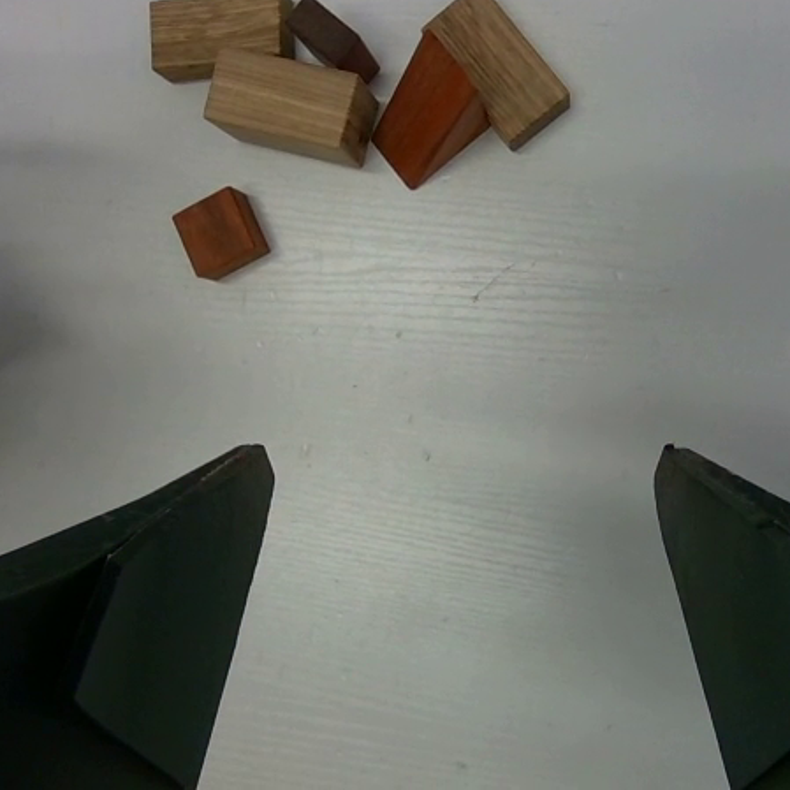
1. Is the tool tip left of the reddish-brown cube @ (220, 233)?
No
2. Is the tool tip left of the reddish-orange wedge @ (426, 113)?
No
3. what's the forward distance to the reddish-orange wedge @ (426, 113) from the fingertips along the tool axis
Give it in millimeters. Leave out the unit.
162
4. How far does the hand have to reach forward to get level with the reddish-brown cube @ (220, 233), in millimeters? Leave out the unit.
146
